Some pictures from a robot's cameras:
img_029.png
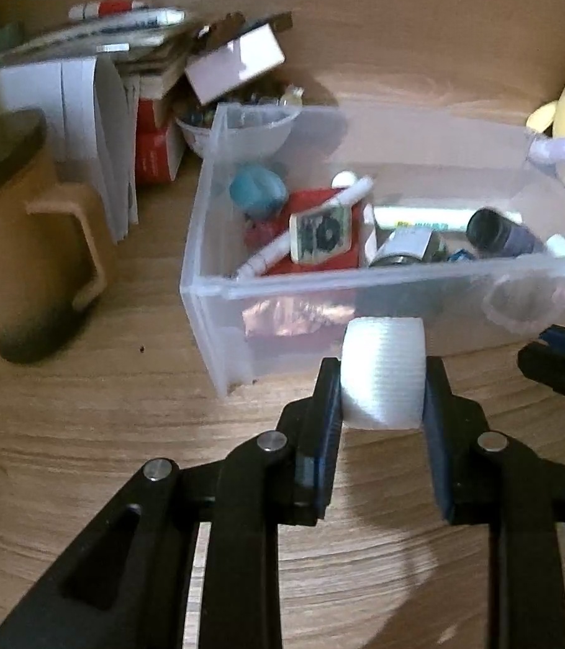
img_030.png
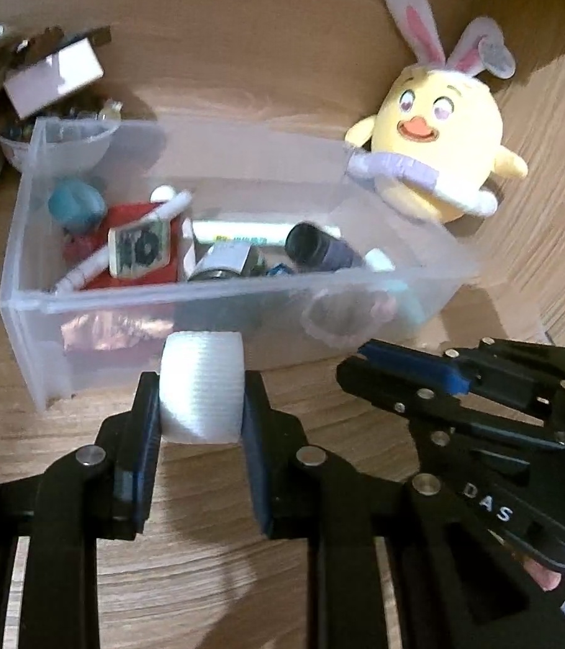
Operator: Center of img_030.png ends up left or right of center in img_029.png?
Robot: right
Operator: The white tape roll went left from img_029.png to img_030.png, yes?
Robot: yes
